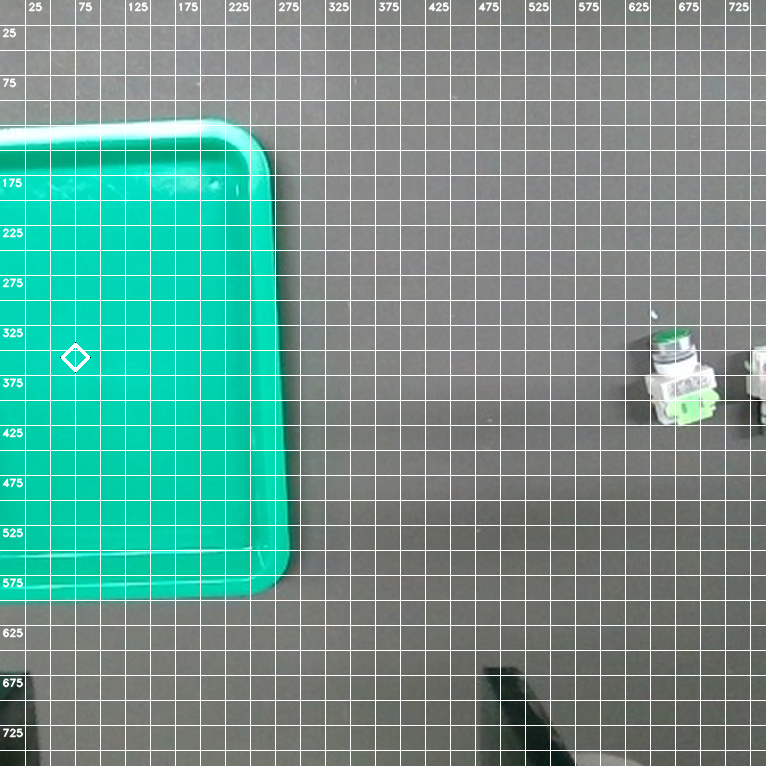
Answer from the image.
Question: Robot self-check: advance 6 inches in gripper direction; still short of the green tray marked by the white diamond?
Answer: yes

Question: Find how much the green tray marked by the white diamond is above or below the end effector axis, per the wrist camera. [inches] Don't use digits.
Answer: up by three inches

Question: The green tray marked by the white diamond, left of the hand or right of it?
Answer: left

